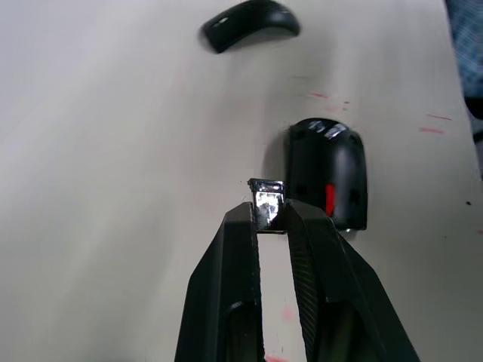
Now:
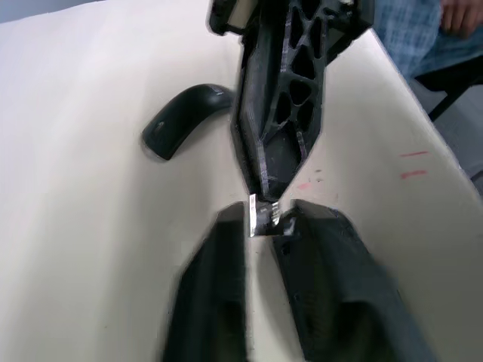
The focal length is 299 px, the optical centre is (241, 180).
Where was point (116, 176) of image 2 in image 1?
[169, 52]
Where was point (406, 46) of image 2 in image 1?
[470, 59]
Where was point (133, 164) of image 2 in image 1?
[187, 48]
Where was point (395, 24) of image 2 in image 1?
[469, 33]
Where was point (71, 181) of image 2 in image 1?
[128, 44]
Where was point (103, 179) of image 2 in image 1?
[157, 51]
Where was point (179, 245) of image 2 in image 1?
[208, 117]
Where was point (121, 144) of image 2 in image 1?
[181, 29]
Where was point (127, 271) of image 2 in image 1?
[157, 122]
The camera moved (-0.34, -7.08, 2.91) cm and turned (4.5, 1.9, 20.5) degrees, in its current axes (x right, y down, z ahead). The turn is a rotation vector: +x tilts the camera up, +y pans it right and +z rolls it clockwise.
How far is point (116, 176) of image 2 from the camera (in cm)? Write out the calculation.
In image 1: (169, 52)
Lens distortion: small
With the camera's turn undone = (169, 52) rotated by (-4.5, -1.9, -20.5) degrees = (125, 111)
Disparity in y = 111 − 176 = -65 px
Pixels from centre = 111 − 180 = -69 px
Depth = (focal length × move down − pixels from centre × move ahead) / disparity = (299 × (-7.08) − (-69) × 2.91) / (-65) = (-2116.92 − (-200.79)) / (-65) = -1916.13 / (-65) = 29.5 cm
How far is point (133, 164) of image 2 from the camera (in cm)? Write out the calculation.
In image 1: (187, 48)
Lens distortion: small
With the camera's turn undone = (187, 48) rotated by (-4.5, -1.9, -20.5) degrees = (141, 102)
Disparity in y = 102 − 164 = -62 px
Pixels from centre = 102 − 180 = -78 px
Depth = (focal length × move down − pixels from centre × move ahead) / disparity = (299 × (-7.08) − (-78) × 2.91) / (-62) = (-2116.92 − (-226.98)) / (-62) = -1889.94 / (-62) = 30.5 cm
